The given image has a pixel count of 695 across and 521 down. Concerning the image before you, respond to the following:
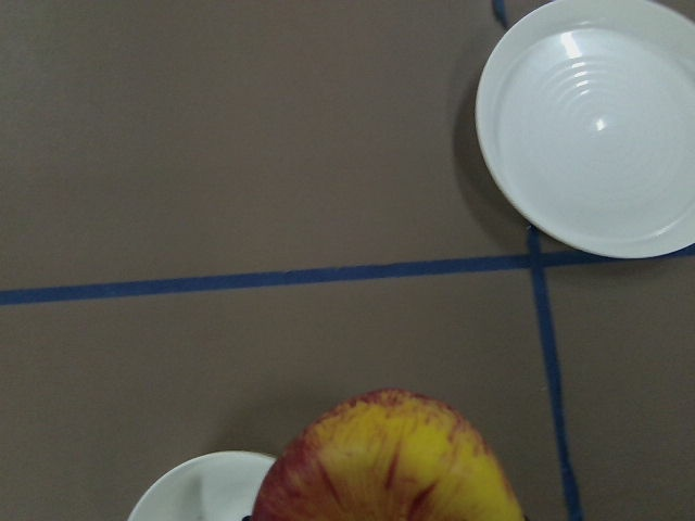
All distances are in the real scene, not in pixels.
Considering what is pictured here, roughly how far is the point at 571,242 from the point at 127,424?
1.038 feet

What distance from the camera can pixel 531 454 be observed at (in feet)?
1.079

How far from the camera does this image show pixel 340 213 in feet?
1.138

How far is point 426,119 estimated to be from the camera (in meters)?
0.358

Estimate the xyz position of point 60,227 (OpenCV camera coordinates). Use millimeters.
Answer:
(-194, -24, 339)

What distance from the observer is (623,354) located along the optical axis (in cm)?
34.0

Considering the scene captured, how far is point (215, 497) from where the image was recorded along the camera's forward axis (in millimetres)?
309

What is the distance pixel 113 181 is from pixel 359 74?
0.188 meters

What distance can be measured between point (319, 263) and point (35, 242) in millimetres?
191

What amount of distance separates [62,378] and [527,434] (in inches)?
11.97

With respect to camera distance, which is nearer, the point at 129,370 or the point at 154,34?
the point at 129,370

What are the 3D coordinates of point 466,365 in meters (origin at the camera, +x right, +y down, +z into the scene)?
(0.079, 0.068, 0.336)

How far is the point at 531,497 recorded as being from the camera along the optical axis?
32.5 cm

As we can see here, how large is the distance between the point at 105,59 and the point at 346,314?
0.812 ft

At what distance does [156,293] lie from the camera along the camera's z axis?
0.335m

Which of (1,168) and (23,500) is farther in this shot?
(1,168)

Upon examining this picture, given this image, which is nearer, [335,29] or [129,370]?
[129,370]

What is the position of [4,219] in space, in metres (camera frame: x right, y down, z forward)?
(-0.231, -0.029, 0.339)

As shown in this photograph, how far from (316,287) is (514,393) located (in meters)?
0.149

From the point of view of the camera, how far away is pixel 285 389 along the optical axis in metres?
0.330

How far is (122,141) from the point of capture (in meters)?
0.348
